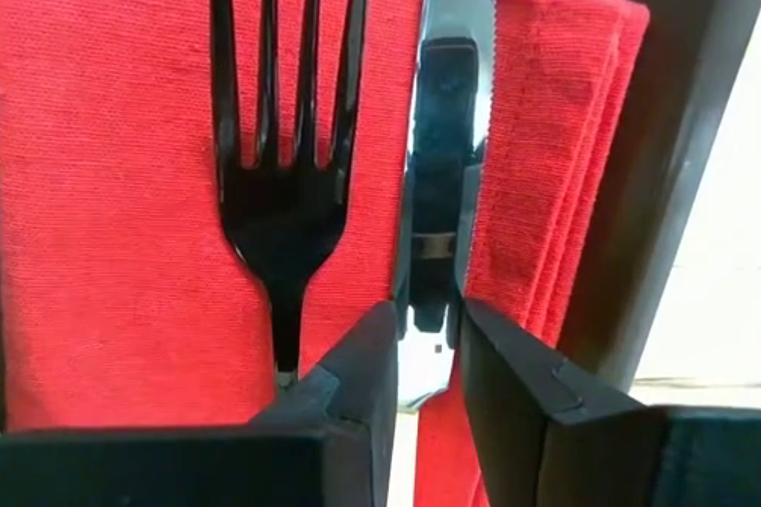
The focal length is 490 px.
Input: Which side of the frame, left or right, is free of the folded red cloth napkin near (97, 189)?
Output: right
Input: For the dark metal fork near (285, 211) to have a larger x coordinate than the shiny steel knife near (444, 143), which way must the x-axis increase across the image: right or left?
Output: left
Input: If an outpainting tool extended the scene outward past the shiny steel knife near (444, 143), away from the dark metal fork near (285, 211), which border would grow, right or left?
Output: right
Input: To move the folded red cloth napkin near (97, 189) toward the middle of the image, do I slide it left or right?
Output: right
